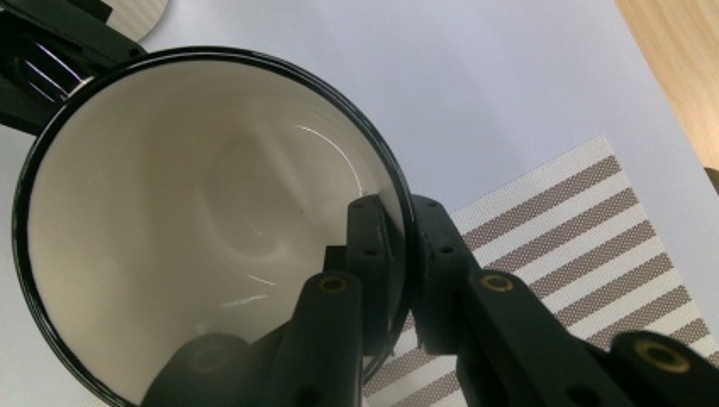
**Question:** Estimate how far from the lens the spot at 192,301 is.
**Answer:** about 110 millimetres

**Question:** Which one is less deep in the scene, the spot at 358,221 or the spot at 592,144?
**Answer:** the spot at 358,221

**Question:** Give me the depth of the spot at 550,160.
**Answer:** about 226 millimetres

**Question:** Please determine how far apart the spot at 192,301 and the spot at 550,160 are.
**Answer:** about 212 millimetres

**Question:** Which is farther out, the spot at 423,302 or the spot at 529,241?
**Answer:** the spot at 529,241

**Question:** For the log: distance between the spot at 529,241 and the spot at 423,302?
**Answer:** about 172 millimetres

